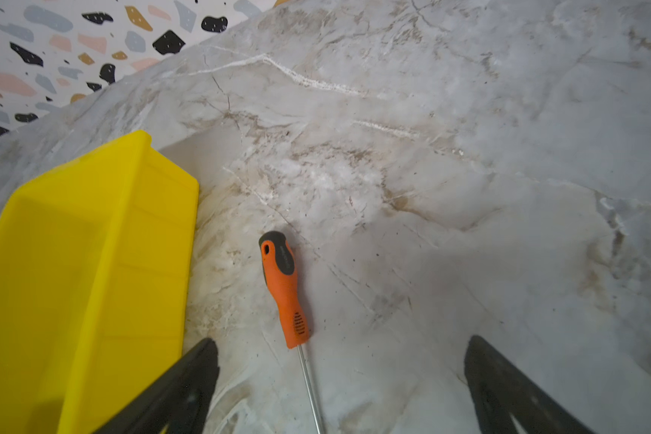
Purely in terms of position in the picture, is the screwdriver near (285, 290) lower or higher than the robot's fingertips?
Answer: Higher
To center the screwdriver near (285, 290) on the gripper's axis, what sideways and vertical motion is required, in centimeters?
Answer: Left by 4.3 centimeters and down by 4.9 centimeters
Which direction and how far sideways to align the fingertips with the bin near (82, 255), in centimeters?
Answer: Left by 30.4 centimeters
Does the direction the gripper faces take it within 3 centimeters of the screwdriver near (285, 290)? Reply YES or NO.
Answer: NO
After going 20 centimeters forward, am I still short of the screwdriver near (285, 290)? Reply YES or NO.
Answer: NO
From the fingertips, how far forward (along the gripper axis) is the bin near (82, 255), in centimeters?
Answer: Approx. 17.5 centimeters
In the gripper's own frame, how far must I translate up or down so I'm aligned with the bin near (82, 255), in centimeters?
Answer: Down by 9.2 centimeters
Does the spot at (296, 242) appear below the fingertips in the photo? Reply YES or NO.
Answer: NO
